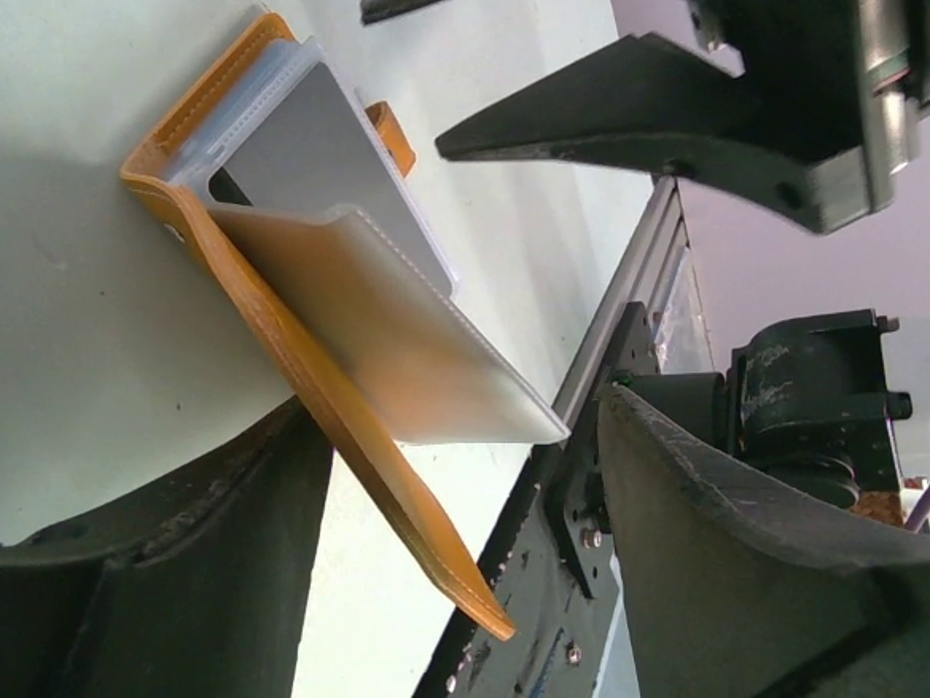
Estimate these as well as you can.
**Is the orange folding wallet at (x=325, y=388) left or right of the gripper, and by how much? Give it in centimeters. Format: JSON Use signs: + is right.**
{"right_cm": -2.4}

